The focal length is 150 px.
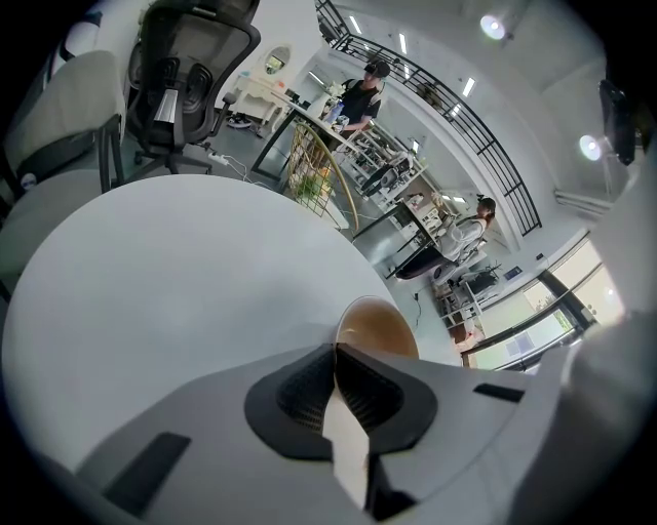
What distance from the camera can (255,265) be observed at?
0.149m

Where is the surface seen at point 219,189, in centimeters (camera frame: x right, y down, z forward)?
(-13.9, -9.5, 15.7)

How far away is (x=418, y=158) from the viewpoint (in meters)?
3.682

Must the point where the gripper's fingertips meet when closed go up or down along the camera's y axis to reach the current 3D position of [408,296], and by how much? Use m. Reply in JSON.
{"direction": "down", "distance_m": 0.415}

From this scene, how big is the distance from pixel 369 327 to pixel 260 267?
5.05 inches

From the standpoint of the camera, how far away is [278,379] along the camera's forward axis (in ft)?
0.193

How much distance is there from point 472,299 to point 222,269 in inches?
142.16

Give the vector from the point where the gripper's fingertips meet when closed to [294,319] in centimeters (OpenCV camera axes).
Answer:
(-4.5, 0.2, 3.9)

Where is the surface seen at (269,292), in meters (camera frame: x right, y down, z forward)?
(-0.061, 0.028, 0.146)

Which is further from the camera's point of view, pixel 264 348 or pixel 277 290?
pixel 277 290

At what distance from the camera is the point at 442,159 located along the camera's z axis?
3.086 metres

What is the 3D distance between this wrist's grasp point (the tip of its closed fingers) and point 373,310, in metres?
0.050

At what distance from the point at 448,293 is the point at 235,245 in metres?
3.860

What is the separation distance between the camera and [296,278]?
17.5 centimetres

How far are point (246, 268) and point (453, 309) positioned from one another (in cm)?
370.1

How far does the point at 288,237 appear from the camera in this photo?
197 mm

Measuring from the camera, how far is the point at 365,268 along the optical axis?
0.276 meters

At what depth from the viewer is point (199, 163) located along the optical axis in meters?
0.845

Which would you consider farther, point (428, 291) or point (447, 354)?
point (428, 291)

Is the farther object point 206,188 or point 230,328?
point 206,188

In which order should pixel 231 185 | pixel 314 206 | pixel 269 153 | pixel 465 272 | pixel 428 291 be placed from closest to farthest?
1. pixel 231 185
2. pixel 314 206
3. pixel 269 153
4. pixel 428 291
5. pixel 465 272

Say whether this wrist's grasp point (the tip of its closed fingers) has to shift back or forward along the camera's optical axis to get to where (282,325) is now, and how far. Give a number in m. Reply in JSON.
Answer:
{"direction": "forward", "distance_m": 0.028}

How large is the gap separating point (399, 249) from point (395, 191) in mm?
1884

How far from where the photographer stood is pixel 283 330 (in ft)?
0.446

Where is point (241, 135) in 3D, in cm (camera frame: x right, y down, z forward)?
(-124.7, -181.0, 161.7)

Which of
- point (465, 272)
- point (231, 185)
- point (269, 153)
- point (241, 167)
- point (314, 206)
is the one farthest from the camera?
point (465, 272)

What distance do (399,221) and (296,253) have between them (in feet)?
14.598
